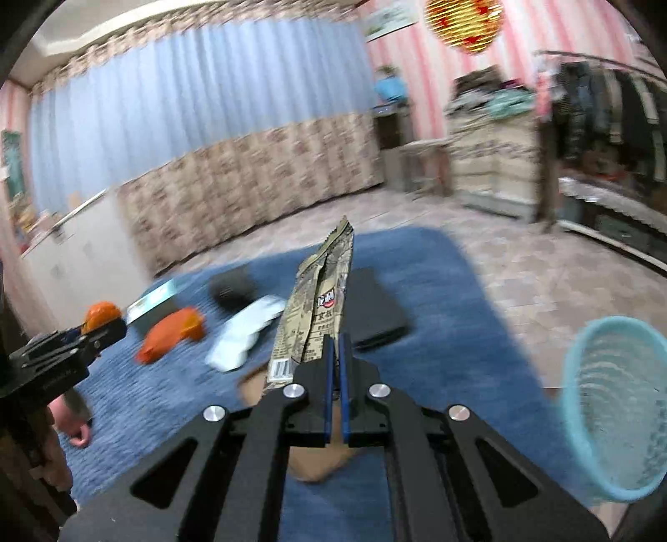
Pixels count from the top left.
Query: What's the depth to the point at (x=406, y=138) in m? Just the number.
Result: 2.41
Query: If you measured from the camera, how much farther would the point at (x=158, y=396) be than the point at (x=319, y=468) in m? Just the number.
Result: 0.09
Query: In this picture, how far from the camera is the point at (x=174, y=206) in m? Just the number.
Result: 1.97
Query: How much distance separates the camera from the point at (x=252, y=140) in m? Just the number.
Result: 2.15
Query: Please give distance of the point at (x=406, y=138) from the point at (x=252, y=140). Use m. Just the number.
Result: 1.59
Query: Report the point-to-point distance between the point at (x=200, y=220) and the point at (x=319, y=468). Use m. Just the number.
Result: 2.43
